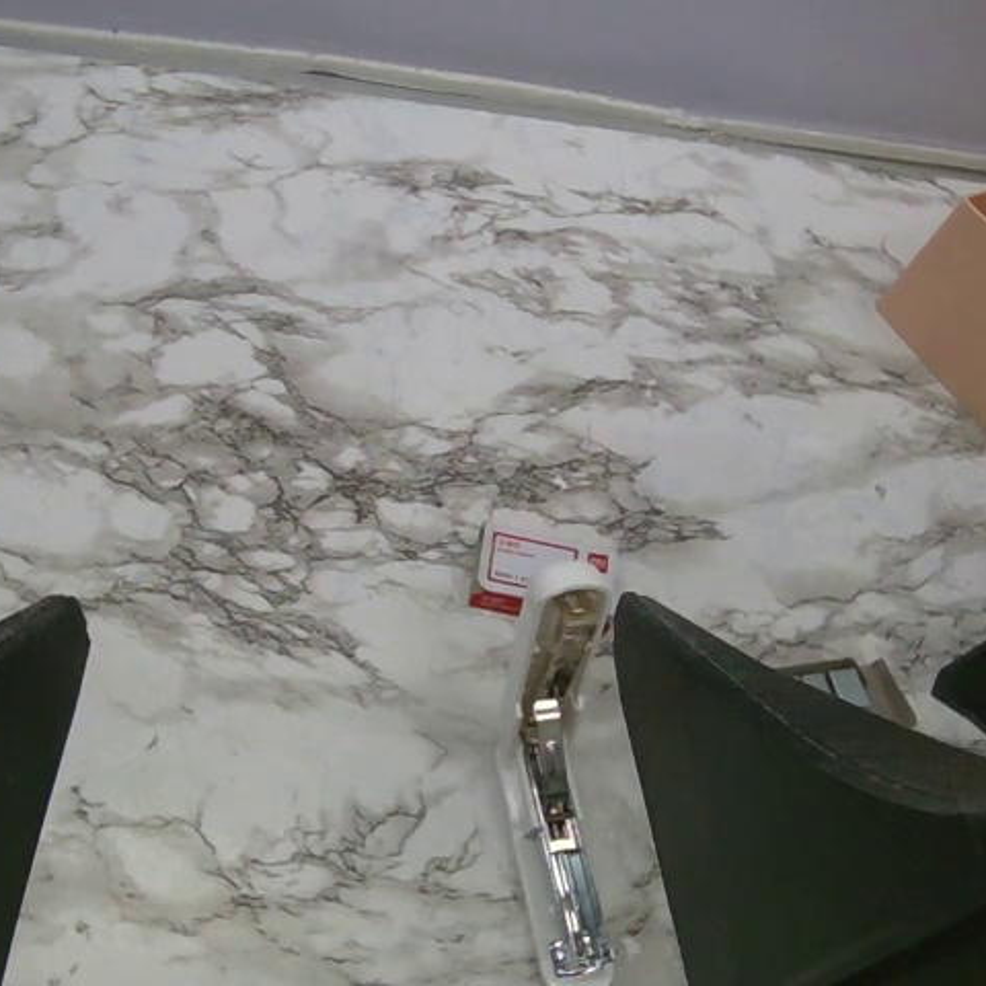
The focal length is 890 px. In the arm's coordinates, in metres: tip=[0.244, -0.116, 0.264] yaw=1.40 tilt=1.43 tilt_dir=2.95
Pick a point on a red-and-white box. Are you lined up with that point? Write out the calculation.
Red-and-white box: pixel (524, 545)
Spot straight below the gripper: (291, 874)
Offset right in the picture ≈ 0.106 m
Offset up in the picture ≈ 0.149 m
Picture right, in the arm's axes = (cos(yaw), sin(yaw)) = (cos(1.40), sin(1.40)) = (0.170, 0.985)
Picture up, in the arm's axes = (-sin(yaw), cos(yaw)) = (-0.985, 0.170)
Move = offset right · picture right + offset up · picture up = 0.106 · (0.170, 0.985) + 0.149 · (-0.985, 0.170) = (-0.129, 0.130) m
Goal = tip + move = (0.244, -0.116) + (-0.129, 0.130) = (0.115, 0.014) m
Length of the move = √((-0.129)² + 0.130²) = 0.183 m
Lined up (within 0.02 m)? 0.183 ≥ 0.02, so no
